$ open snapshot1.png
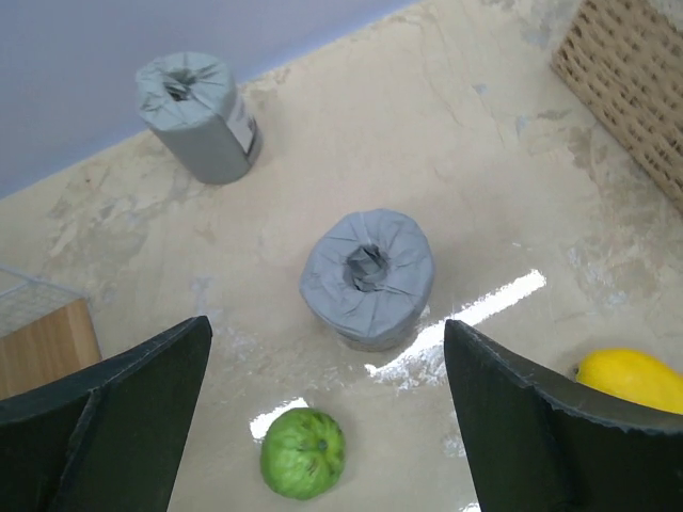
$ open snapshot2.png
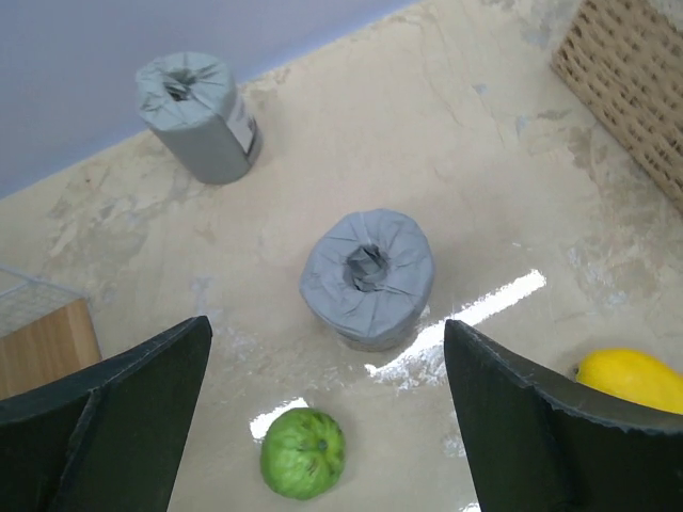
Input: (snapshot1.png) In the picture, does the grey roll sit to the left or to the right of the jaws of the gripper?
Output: left
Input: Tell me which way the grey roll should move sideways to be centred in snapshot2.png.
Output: right
